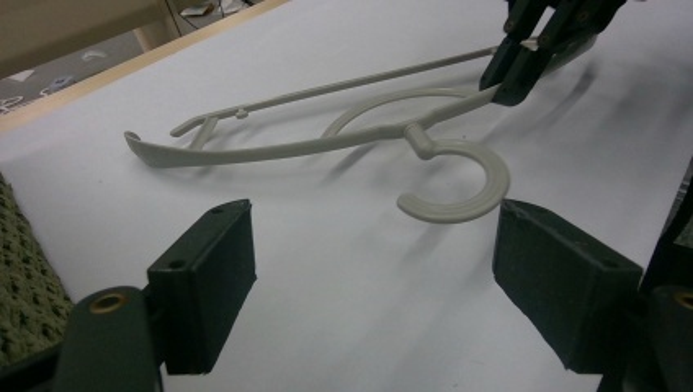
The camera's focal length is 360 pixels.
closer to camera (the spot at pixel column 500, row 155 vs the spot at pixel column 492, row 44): The spot at pixel column 500, row 155.
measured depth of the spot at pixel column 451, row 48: 38.5 cm.
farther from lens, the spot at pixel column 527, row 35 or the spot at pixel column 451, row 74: The spot at pixel column 451, row 74.
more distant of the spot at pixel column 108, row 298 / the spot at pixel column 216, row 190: The spot at pixel column 216, row 190.
